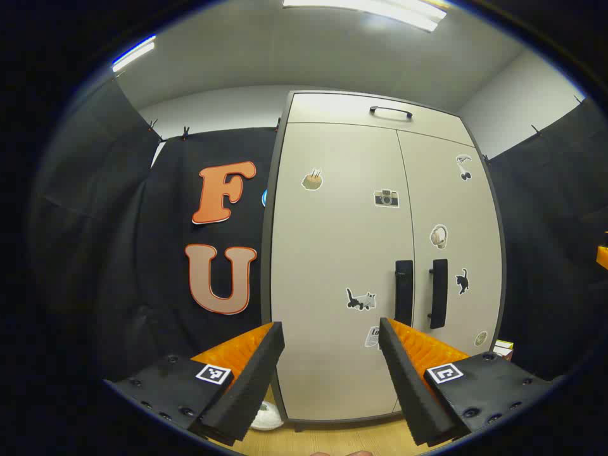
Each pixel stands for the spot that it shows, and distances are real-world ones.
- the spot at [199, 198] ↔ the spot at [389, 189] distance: 802 millimeters
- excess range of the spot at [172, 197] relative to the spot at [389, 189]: 455 millimeters
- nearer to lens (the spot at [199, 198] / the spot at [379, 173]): the spot at [379, 173]
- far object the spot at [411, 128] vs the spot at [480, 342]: the spot at [411, 128]
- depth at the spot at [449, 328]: 271 millimeters
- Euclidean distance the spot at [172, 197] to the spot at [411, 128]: 997 millimeters
